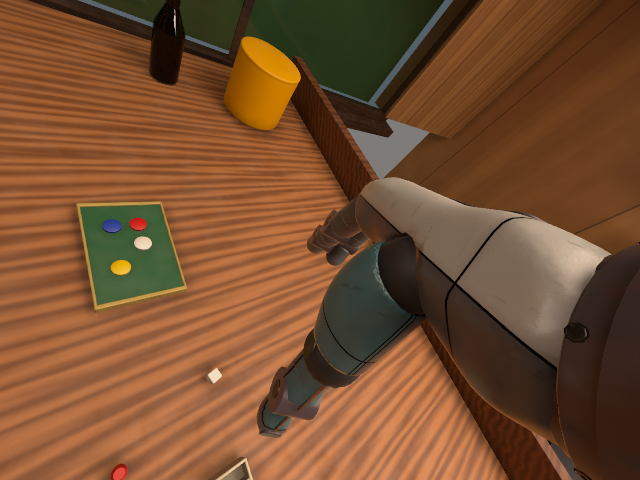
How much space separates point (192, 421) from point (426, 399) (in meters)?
0.524

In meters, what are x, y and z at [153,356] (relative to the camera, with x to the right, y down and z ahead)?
(-0.251, 0.176, 0.396)

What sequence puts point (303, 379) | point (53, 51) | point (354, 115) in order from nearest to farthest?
point (303, 379)
point (53, 51)
point (354, 115)

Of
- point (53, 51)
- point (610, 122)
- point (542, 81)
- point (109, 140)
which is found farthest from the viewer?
point (542, 81)

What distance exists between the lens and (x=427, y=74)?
57.74 inches

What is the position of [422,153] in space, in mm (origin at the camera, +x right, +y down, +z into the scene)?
(978, -826, 2504)

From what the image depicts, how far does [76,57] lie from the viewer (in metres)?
0.606

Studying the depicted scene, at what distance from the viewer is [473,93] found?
1.841 metres

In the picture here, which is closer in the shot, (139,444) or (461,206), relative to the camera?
(461,206)

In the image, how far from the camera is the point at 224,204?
61.4 cm

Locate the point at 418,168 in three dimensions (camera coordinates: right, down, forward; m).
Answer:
(0.958, -0.695, 2.551)

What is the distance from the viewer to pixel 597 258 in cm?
6.3

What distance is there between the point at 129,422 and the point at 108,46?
0.864m

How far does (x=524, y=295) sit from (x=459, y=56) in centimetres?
187.8

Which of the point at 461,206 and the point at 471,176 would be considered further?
the point at 471,176

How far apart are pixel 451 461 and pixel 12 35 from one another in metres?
1.309

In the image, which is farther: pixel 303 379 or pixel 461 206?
pixel 303 379

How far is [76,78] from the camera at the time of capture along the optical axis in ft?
1.892

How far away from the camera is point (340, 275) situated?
11.0 cm

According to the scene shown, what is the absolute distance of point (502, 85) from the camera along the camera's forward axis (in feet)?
6.293

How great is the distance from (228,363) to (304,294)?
215 mm

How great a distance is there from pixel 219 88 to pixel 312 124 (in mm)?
332

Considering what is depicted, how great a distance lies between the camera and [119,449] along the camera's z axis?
0.329m
